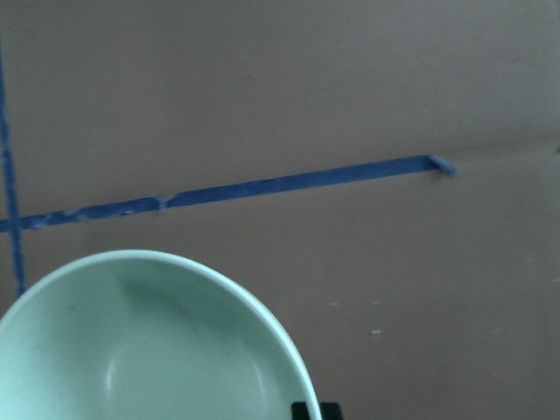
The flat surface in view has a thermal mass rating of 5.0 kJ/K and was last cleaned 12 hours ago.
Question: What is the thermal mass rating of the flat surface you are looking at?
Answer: The flat surface has a thermal mass rating of 5.0 kJ/K.

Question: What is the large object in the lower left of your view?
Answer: It is a pale green bowl.

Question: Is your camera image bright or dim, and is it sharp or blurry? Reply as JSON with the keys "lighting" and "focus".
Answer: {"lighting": "dim", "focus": "blurry"}

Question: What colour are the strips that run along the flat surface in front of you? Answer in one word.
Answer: Blue

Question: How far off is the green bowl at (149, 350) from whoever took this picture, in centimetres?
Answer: Approximately 19.4cm.

